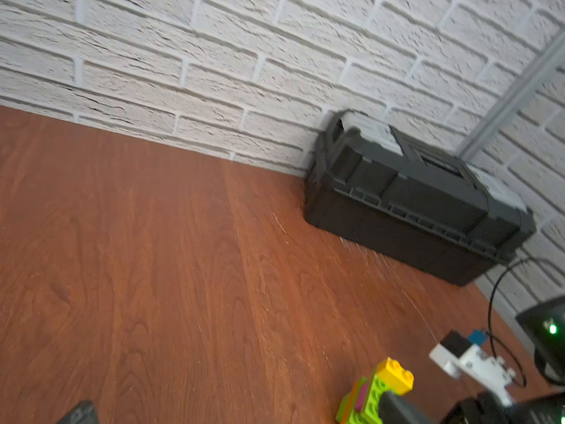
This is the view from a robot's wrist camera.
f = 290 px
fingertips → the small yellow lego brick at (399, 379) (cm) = 28.2
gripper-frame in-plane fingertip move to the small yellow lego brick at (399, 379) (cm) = right 16.5, down 17.2
